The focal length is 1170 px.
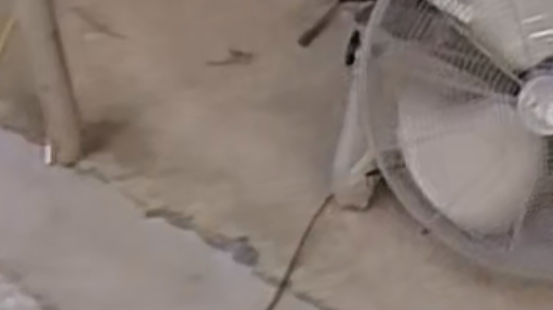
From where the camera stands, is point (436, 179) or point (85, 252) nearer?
point (436, 179)

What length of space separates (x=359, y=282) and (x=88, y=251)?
0.406 m

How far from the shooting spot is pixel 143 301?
1708mm

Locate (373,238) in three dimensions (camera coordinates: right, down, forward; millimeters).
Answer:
(141, 122, 1696)

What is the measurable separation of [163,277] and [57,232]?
0.186 m

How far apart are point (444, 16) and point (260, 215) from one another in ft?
1.310

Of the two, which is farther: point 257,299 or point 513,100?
point 257,299

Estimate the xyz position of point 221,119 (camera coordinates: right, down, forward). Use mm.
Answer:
(-86, -55, 1837)

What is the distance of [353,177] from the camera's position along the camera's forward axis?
170.9cm

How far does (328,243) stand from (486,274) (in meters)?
0.236

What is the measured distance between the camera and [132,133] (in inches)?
71.45

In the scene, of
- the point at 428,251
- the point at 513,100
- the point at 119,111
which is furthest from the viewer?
the point at 119,111

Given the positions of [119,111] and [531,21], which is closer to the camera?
[531,21]

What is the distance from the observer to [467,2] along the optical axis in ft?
5.272

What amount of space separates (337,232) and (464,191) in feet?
0.746

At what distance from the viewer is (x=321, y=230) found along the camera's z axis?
1.720m

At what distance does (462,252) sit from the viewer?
1619mm

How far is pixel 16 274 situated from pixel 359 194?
1.714 feet

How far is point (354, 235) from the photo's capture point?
67.07 inches

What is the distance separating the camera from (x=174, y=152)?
1814mm

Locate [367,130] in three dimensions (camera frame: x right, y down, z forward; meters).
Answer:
(0.130, -0.035, 1.662)

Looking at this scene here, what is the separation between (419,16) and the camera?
1701mm

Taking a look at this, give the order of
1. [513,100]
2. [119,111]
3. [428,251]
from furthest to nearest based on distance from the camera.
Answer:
[119,111] > [428,251] > [513,100]
